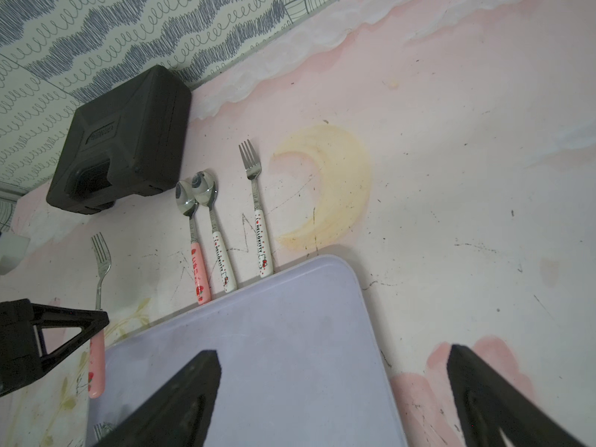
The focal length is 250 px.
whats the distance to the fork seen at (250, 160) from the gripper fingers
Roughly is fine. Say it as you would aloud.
three hundred nine millimetres
